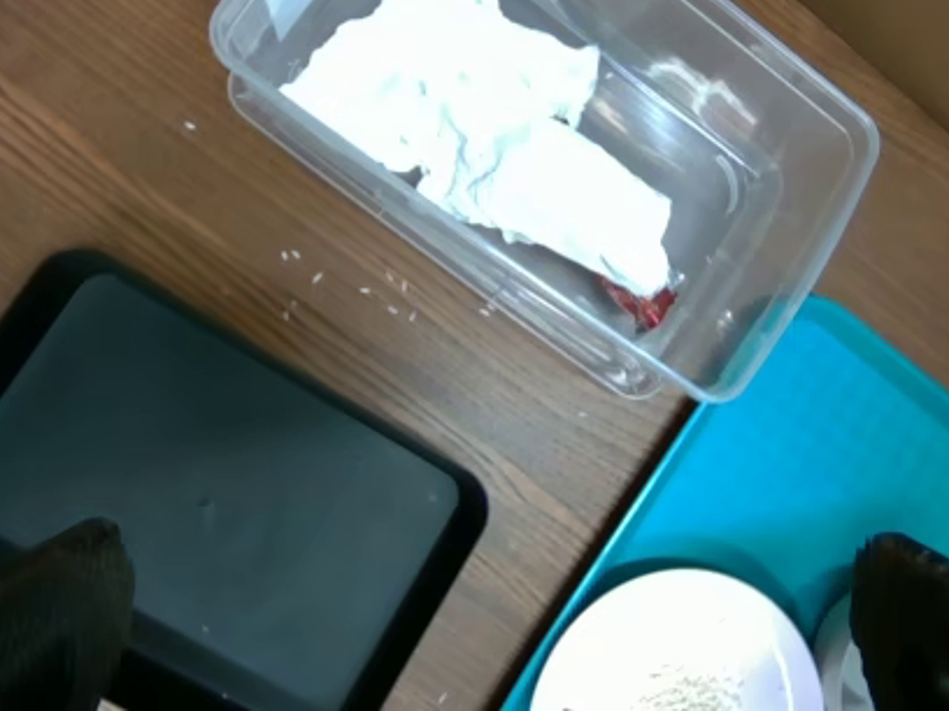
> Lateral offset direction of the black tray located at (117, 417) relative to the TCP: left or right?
left
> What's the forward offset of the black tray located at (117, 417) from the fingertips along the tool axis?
272 mm
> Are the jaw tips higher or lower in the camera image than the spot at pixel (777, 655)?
higher
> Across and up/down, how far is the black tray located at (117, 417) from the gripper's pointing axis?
210 mm left; 171 mm down
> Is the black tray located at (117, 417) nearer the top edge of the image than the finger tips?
yes
